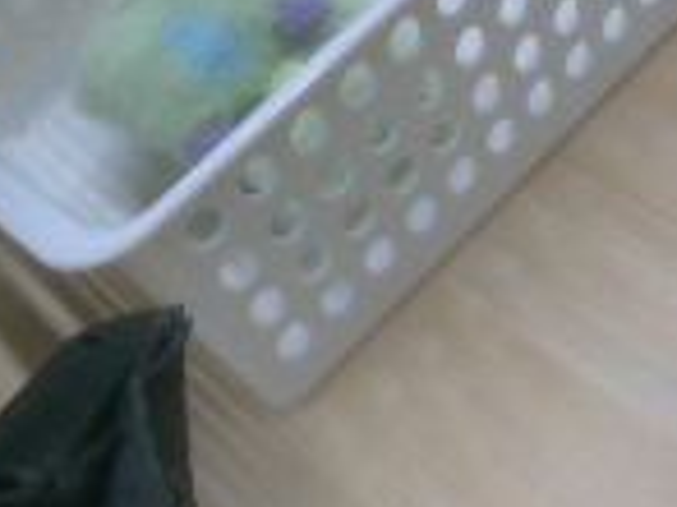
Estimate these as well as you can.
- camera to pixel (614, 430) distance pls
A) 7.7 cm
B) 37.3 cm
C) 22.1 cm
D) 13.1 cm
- C)
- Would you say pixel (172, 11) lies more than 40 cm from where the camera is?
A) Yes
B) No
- B)
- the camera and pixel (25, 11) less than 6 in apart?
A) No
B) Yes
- A)
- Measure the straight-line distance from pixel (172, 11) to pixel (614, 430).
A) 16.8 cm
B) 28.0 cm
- A)
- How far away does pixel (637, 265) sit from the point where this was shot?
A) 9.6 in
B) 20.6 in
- A)
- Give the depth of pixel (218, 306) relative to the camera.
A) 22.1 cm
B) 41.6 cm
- A)
